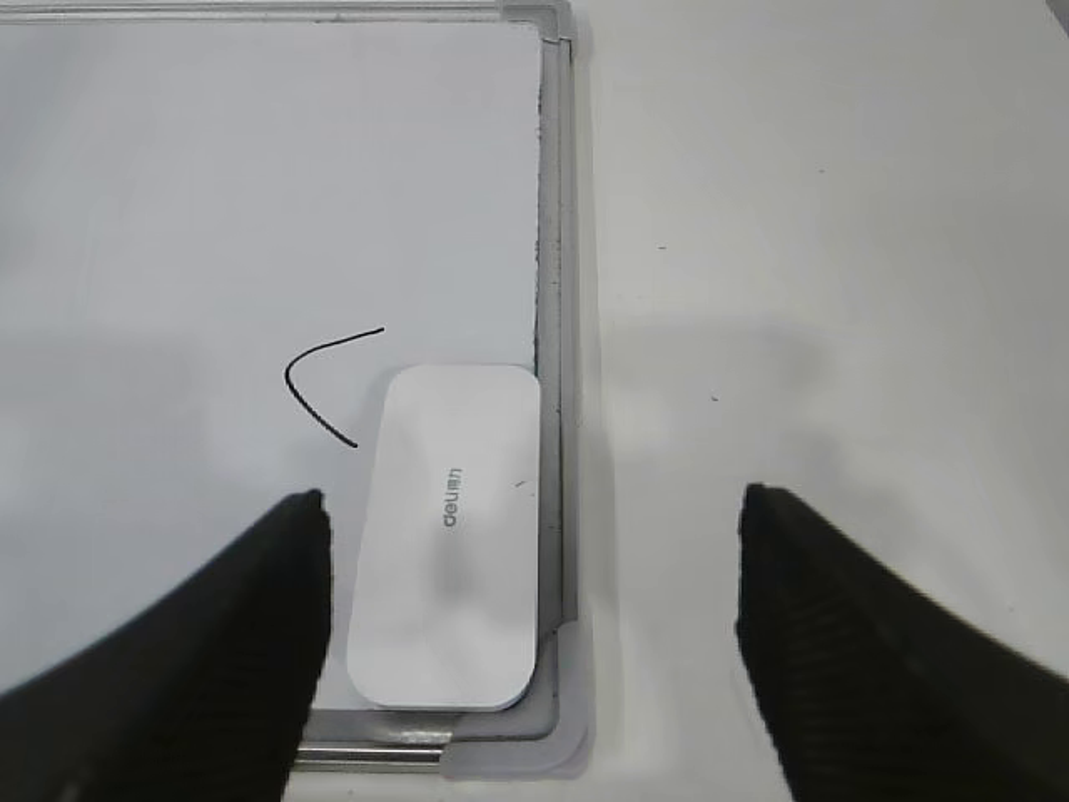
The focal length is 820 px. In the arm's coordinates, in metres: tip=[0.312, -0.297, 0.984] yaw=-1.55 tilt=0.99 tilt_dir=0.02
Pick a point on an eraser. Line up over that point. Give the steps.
Eraser: at (446, 533)
Going straight down, the gripper lands at: (518, 734)
Gap right in the picture ≈ -0.024 m
Gap up in the picture ≈ 0.060 m
Picture right, in the arm's axes = (cos(yaw), sin(yaw)) = (cos(-1.55), sin(-1.55)) = (0.021, -1.000)
Picture up, in the arm's axes = (-sin(yaw), cos(yaw)) = (1.000, 0.021)
Move = gap right · picture right + gap up · picture up = -0.024 · (0.021, -1.000) + 0.060 · (1.000, 0.021) = (0.059, 0.025) m
New position = tip + move = (0.312, -0.297) + (0.059, 0.025) = (0.371, -0.272) m
Distance to move = √(0.059² + 0.025²) = 0.064 m
Lined up before moving (within 0.02 m)? 0.064 ≥ 0.02, so no
